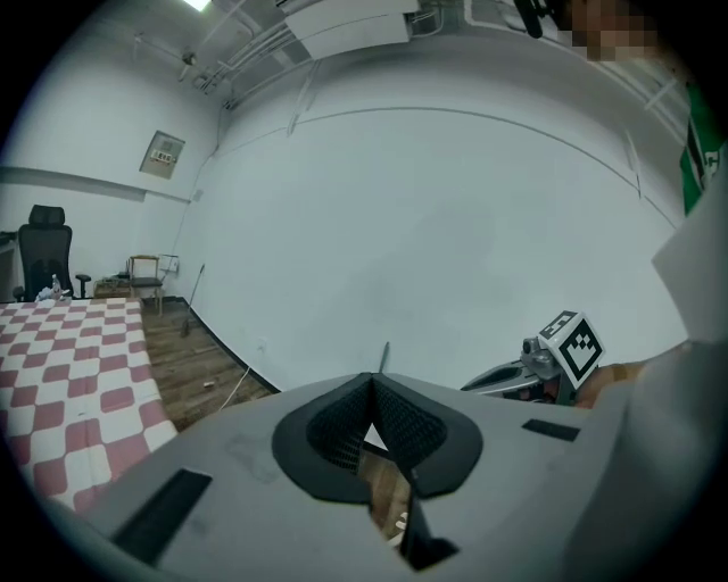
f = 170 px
How much larger is the depth of the spot at 300,246 than that of the spot at 485,230 in cm?
32.0 cm

How far is the spot at 375,211 away from the spot at 485,230 in cm?
53.0 cm

please estimate depth for the spot at 432,206
Use cm.
73.9 cm

Let me know the depth of the spot at 375,211. Use cm.
83.1 cm

The spot at 458,144 — depth in cm?
67.3 cm

i need the depth for the spot at 487,194
Use cm.
65.0 cm

What distance separates the spot at 432,206 from the spot at 364,206 in cm?
34.6 cm

What's the depth to the spot at 364,206 in cm?
84.9 cm

